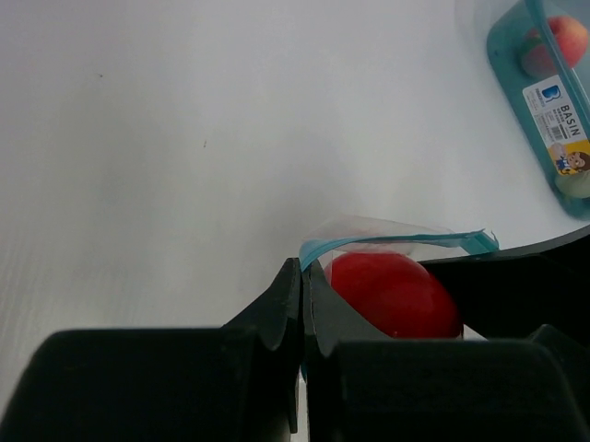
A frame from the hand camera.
Which sits in front relative to the camera, pixel (291, 284) or pixel (455, 105)?
=> pixel (291, 284)
Which sits in front relative to the camera, pixel (146, 253) or pixel (379, 109)?
=> pixel (146, 253)
Which sits in front relative to the camera, pixel (312, 145) or pixel (15, 170)?
=> pixel (15, 170)
I'm wondering how far pixel (15, 170) is from pixel (312, 145). In centimeters, please.
=> 21.9
Distance between pixel (218, 55) and pixel (455, 105) please
In centimeters, please.
=> 28.5
How far does pixel (218, 55) lie from the point of view of this shot in centimeters?
=> 30.0
Distance from pixel (291, 284) to pixel (379, 109) in centimeters?
=> 30.5
